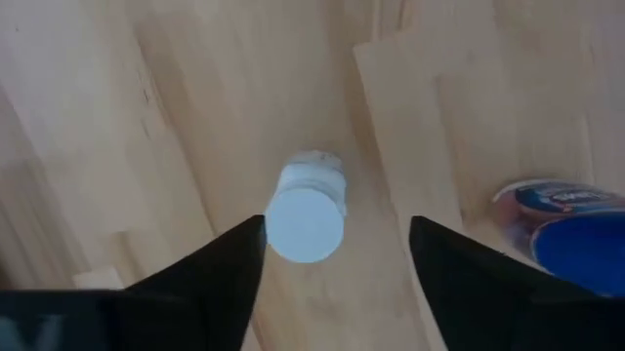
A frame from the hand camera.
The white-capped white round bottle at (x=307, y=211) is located 3.1 centimetres from the end effector's fingertips.
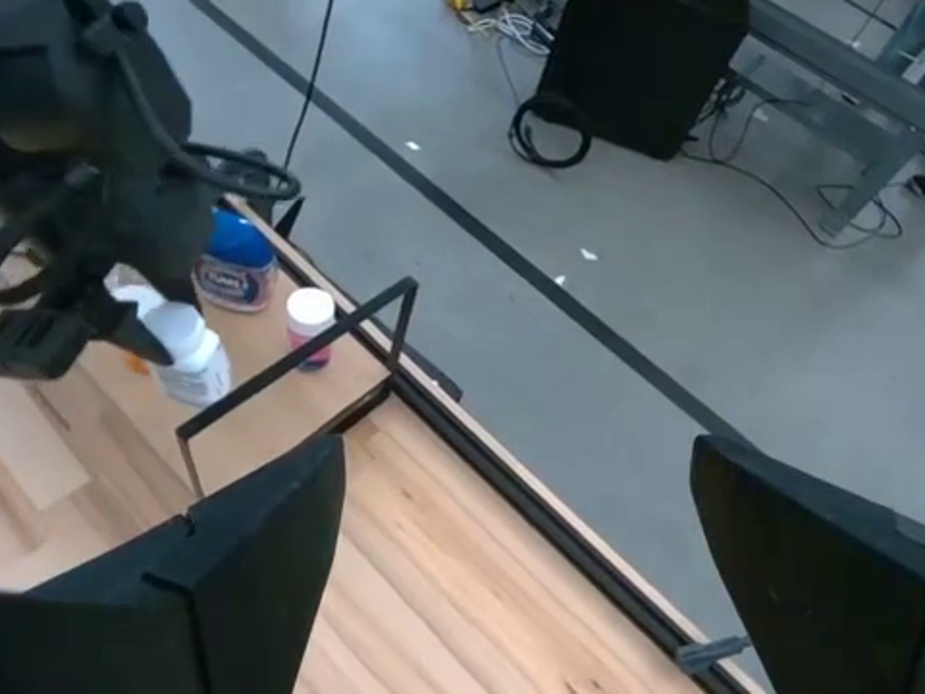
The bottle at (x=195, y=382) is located 40.5 centimetres from the end effector's fingertips.
